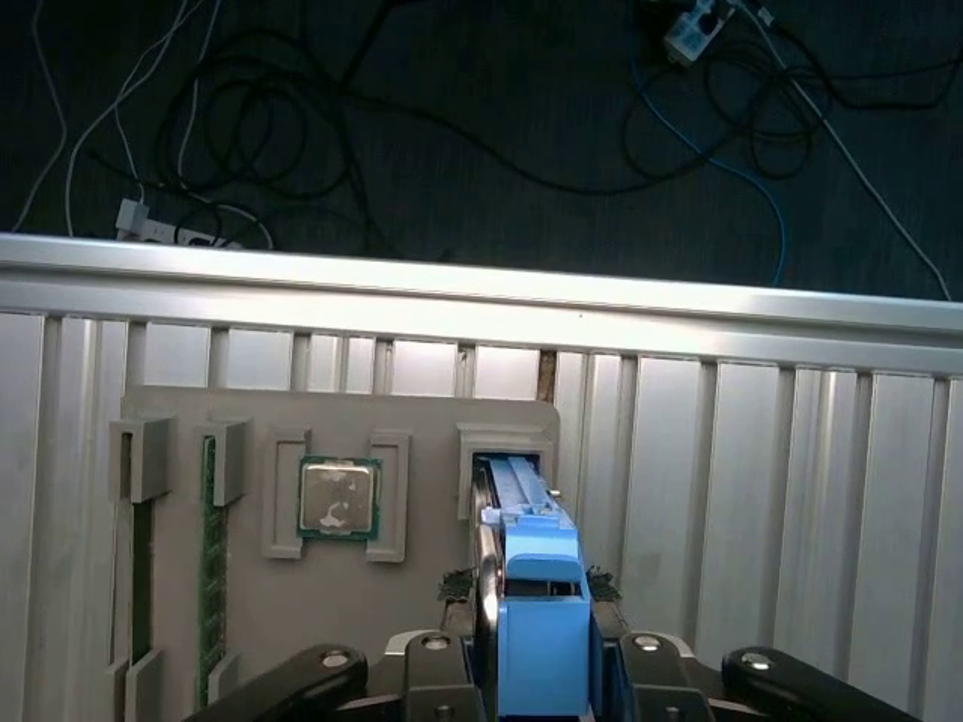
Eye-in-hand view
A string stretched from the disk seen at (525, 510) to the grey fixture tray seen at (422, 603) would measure 15 cm.
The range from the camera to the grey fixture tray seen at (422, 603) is 28 cm.
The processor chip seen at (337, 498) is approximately 4 cm in width.
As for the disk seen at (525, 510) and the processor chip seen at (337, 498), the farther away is the processor chip.
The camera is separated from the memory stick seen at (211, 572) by 26 cm.
